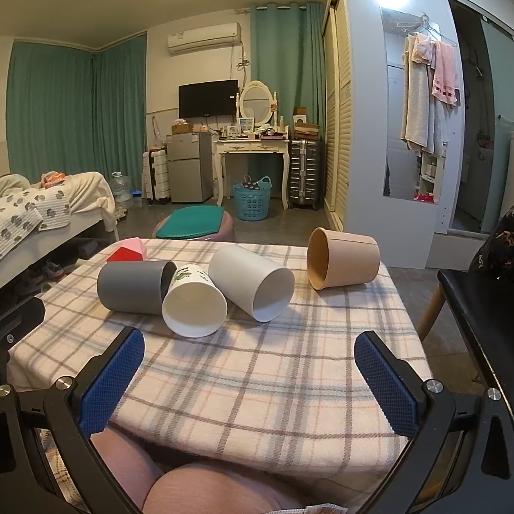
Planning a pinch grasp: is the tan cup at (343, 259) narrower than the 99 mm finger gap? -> Yes.
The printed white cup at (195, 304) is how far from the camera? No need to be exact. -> 267 mm.
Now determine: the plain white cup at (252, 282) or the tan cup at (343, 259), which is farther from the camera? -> The tan cup.
